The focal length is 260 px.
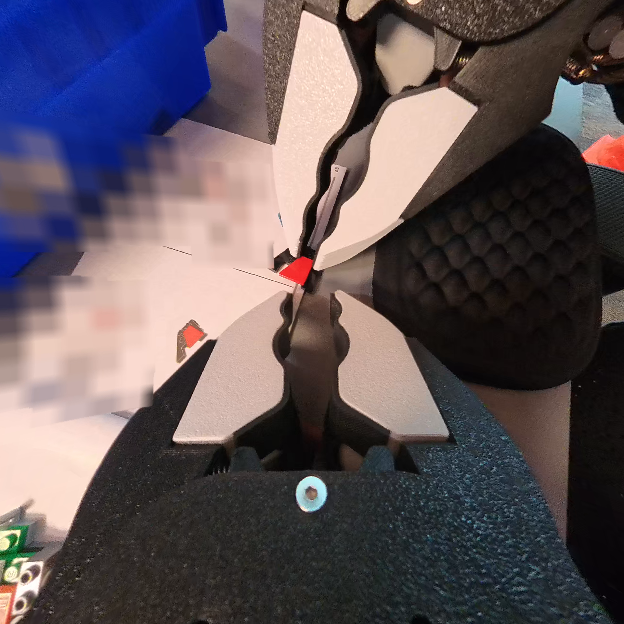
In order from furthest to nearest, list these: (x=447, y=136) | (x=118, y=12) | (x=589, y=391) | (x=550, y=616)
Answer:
(x=589, y=391)
(x=118, y=12)
(x=447, y=136)
(x=550, y=616)

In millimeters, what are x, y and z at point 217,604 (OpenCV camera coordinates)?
(-14, 43, 38)

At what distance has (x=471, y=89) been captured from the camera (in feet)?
0.261

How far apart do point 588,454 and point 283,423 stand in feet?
0.576

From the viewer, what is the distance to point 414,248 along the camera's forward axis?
5.73 inches

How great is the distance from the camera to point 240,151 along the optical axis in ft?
0.579

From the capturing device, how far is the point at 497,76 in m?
0.076

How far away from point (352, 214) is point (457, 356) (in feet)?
0.291

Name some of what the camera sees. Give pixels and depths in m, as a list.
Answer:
- black padded arm cover (489, 253): 0.148 m
- blue bin (94, 84): 0.124 m
- red wedge tile (297, 270): 0.150 m
- open instruction booklet (209, 297): 0.150 m

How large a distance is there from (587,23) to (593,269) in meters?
0.131

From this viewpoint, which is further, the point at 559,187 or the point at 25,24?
the point at 559,187

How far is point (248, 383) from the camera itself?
0.254ft

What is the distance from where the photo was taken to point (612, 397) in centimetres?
14.5

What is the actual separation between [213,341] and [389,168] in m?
0.092

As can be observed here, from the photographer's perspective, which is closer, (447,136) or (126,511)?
(126,511)

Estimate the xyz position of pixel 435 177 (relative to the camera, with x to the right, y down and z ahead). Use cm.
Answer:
(4.5, -4.9, 9.6)

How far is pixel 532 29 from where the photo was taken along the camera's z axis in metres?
0.069

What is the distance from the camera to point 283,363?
0.143m
